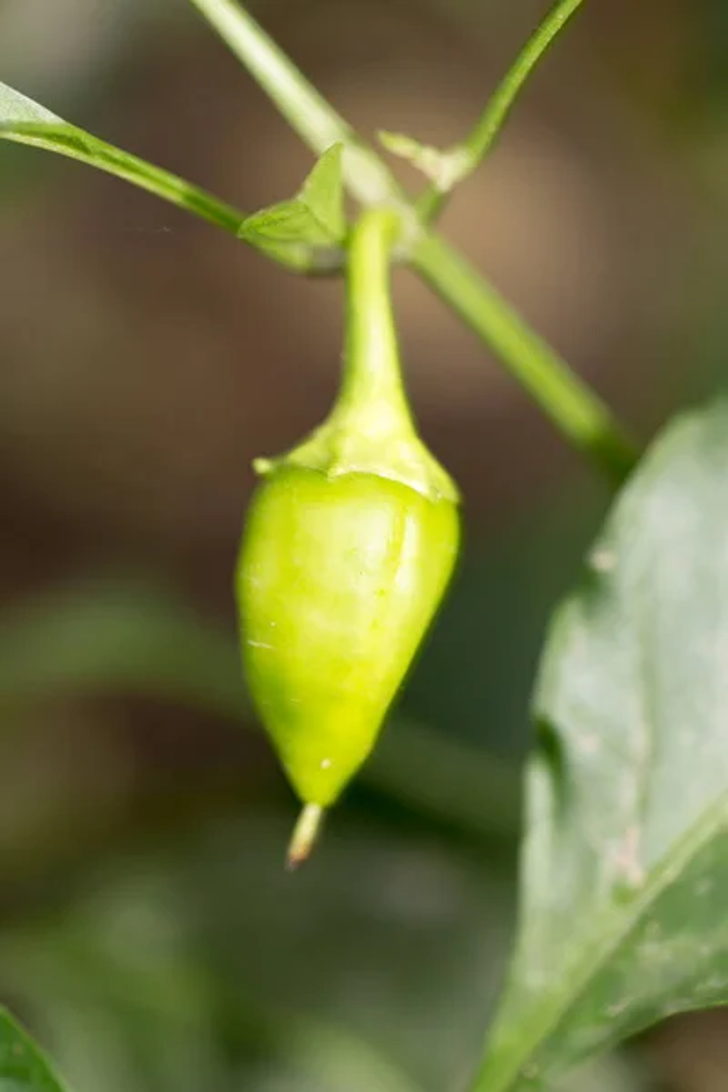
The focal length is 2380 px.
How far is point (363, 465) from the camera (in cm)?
16.8
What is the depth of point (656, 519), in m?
0.18
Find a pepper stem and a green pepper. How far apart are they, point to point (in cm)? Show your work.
Pepper stem: pixel (372, 332), depth ≈ 17.2 cm
Green pepper: pixel (346, 556), depth ≈ 16.6 cm
Difference across the image ≈ 1.6 cm
Depth difference = 17.2 - 16.6 = 0.6 cm
Total distance = √(difference across the image² + depth difference²) = √(1.6² + 0.6²) = 1.7 cm
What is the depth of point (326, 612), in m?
0.17
